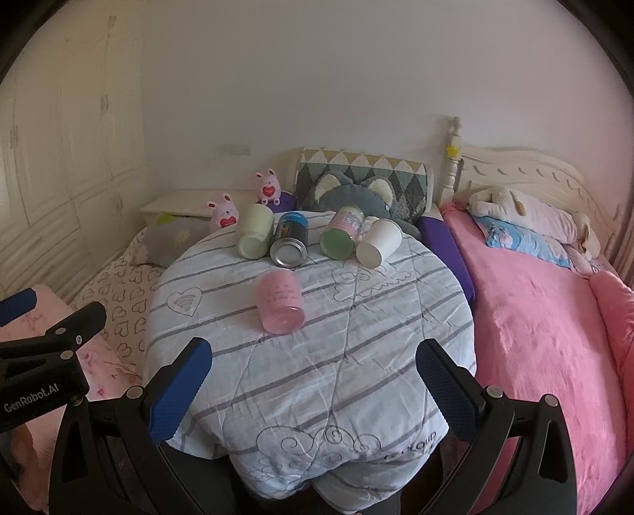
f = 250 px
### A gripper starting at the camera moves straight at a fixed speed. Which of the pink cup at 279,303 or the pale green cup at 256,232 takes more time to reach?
The pale green cup.

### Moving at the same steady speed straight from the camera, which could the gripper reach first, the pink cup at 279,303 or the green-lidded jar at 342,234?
The pink cup.

